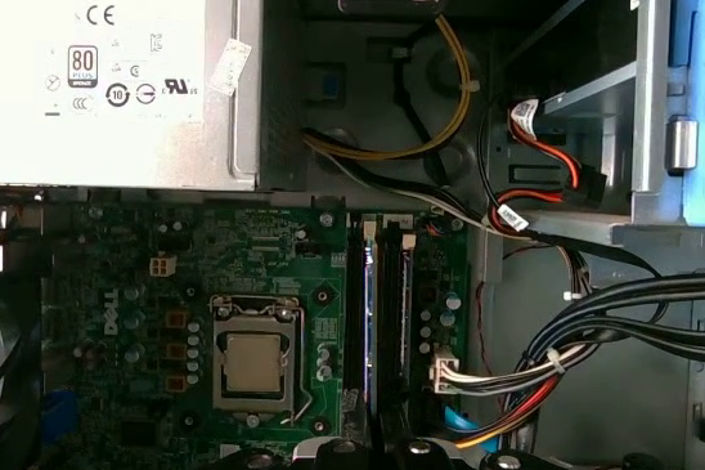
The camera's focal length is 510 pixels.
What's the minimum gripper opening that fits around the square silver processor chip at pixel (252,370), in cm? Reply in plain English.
Measured across, the square silver processor chip at pixel (252,370) comes to 3.1 centimeters.
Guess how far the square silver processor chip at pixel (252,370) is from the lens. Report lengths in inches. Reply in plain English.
The z-distance from the camera to the square silver processor chip at pixel (252,370) is 11.2 inches.
